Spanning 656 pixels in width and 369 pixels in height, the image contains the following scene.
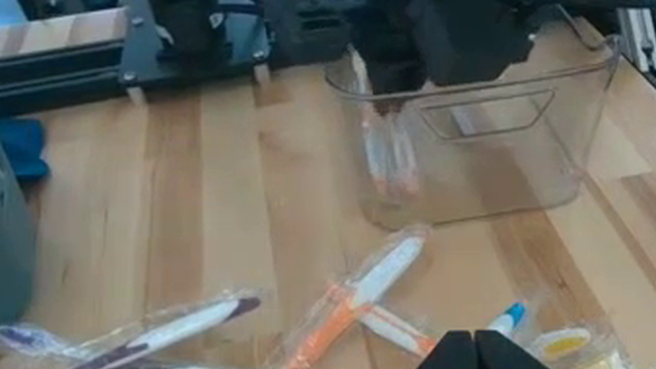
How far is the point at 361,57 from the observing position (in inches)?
14.45

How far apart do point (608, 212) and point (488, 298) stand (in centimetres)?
10.7

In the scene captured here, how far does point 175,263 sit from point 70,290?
0.06 metres

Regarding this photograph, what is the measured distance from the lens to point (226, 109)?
0.55 metres

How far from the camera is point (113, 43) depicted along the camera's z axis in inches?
24.78

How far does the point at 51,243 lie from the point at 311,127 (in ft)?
0.66

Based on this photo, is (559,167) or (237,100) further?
(237,100)

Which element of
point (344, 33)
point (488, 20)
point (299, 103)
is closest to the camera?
point (488, 20)

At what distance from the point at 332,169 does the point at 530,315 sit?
0.19m

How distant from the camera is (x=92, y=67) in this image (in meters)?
0.61

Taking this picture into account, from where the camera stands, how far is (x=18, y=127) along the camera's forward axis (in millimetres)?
559

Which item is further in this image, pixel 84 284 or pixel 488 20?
pixel 84 284

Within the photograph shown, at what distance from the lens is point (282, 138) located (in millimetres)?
502

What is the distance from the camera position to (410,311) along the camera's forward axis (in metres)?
0.35

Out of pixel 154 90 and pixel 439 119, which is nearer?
pixel 439 119

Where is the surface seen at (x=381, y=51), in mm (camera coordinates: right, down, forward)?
(31, -73, 356)

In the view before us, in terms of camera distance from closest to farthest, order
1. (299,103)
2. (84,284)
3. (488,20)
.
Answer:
(488,20) < (84,284) < (299,103)

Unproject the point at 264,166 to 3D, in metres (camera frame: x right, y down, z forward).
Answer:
(-0.044, -0.013, 0.478)

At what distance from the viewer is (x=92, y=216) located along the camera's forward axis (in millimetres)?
464

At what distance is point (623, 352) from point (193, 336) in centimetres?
23.7

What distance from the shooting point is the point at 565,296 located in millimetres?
339

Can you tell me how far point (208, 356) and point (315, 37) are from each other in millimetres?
185

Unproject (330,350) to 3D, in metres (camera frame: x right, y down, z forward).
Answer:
(0.002, 0.090, 0.338)
